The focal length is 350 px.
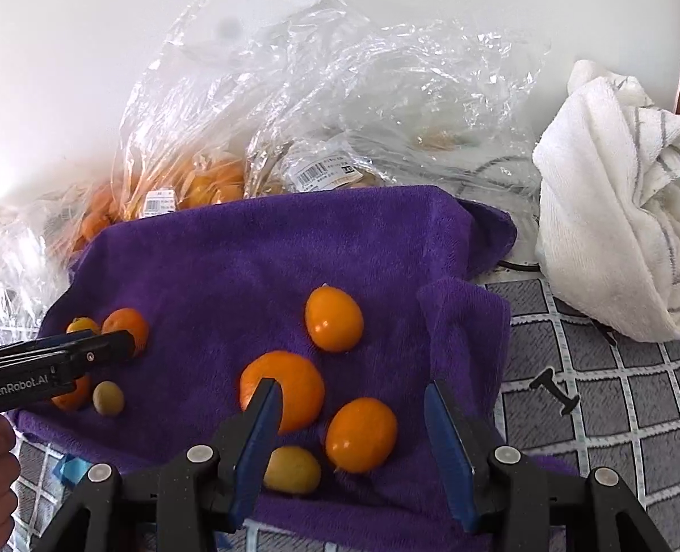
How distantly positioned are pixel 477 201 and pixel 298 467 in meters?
0.220

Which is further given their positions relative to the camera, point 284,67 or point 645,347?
point 284,67

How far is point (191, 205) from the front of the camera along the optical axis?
30.9cm

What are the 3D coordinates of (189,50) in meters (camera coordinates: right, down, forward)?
(-0.151, -0.227, 0.273)

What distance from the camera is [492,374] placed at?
15.0cm

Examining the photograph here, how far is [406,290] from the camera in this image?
0.220m

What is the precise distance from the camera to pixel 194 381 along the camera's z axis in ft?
0.677

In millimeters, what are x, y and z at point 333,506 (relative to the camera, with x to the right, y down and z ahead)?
(-4, 94, 121)

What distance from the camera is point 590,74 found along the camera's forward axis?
25.0 cm

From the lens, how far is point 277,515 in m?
0.122

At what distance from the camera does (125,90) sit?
0.326 metres

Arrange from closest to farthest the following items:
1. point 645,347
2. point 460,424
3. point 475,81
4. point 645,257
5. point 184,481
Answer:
1. point 184,481
2. point 460,424
3. point 645,257
4. point 645,347
5. point 475,81

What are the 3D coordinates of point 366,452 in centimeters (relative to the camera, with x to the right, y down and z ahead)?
(1.1, 7.7, 14.0)

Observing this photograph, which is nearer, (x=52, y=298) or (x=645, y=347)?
(x=645, y=347)

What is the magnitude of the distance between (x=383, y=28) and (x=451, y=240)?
21.8cm

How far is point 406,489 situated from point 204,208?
0.252 metres

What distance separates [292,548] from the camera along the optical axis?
0.135 m

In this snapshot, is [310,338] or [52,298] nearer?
[310,338]

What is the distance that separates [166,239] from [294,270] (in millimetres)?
132

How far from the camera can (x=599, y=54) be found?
9.66 inches

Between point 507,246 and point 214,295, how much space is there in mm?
213

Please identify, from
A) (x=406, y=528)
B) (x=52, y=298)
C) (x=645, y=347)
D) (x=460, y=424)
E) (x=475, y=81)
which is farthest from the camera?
(x=52, y=298)

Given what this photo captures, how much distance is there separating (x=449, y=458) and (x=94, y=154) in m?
0.541
